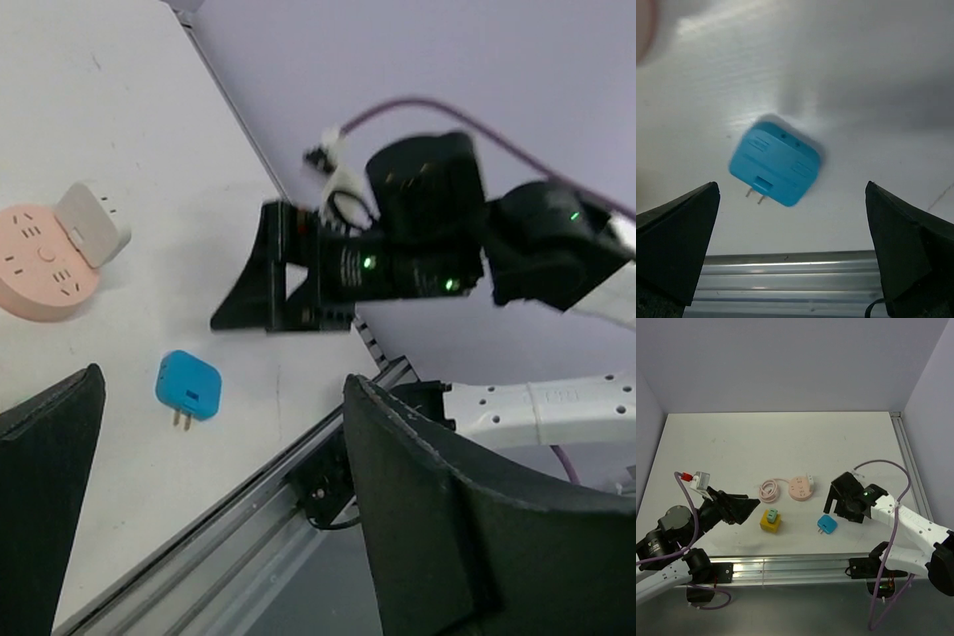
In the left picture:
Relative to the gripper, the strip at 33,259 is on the left.
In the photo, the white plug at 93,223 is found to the left of the gripper.
